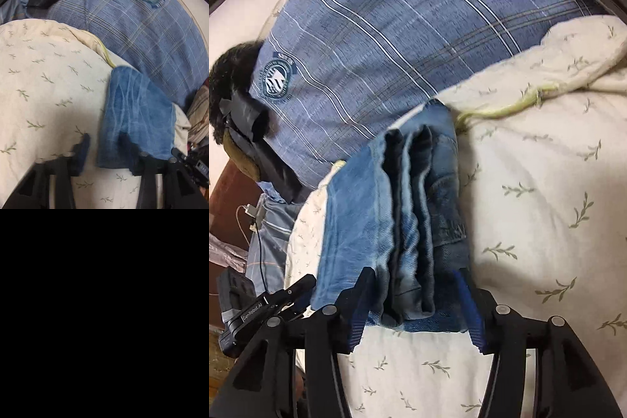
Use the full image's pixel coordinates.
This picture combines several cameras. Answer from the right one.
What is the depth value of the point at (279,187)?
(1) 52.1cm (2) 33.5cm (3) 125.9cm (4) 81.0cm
(1)
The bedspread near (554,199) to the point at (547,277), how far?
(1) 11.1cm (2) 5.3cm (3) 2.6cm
(2)
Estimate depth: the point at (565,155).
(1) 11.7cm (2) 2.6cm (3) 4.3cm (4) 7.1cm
(1)
